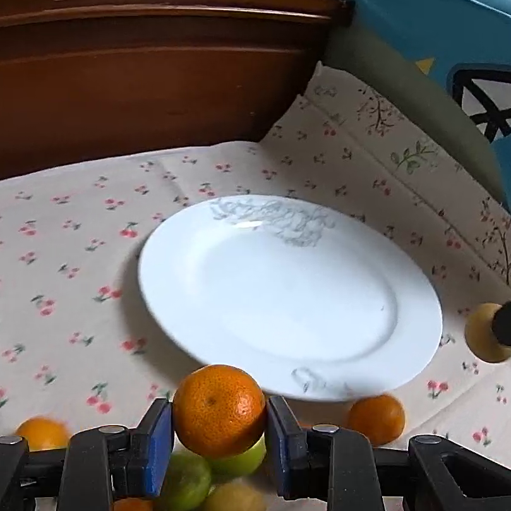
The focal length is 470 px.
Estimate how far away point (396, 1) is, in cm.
33.1
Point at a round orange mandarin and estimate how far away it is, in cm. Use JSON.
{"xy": [220, 410], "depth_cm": 13.9}
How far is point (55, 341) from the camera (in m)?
0.265
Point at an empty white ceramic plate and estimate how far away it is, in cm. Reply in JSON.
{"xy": [287, 298], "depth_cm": 30.8}
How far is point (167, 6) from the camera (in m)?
0.324
